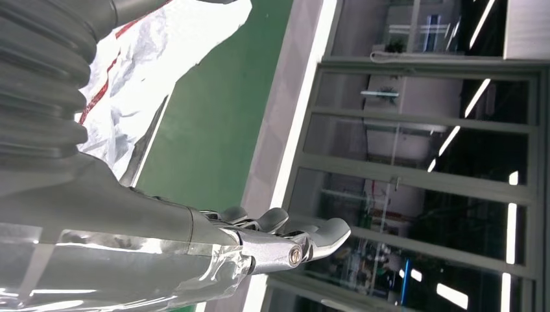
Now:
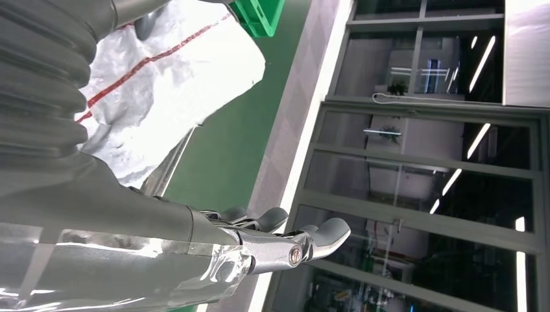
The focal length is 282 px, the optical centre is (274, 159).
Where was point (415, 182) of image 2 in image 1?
[412, 143]
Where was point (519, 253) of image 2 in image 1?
[511, 205]
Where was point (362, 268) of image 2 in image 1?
[361, 226]
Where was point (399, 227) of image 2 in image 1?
[397, 185]
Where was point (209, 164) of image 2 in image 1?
[212, 117]
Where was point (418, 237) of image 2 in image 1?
[414, 195]
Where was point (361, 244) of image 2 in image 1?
[359, 205]
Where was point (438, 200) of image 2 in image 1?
[434, 160]
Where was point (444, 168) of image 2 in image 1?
[442, 127]
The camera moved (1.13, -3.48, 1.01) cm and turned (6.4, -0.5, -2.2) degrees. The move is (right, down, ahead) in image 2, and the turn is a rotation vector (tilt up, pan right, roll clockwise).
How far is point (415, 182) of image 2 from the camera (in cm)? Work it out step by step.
In image 1: (412, 143)
Lens distortion: small
Corrected for the turn = (412, 143) rotated by (-6.4, 0.5, 2.2) degrees = (415, 180)
Parallax in y = 180 - 182 = -2 px, too small to triangulate
Depth ≈ 274.4 cm
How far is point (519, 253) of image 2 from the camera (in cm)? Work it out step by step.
In image 1: (511, 205)
Lens distortion: small
Corrected for the turn = (511, 205) rotated by (-6.4, 0.5, 2.2) degrees = (519, 248)
Parallax in y = 248 - 253 = -5 px, too small to triangulate
Depth ≈ 218.9 cm
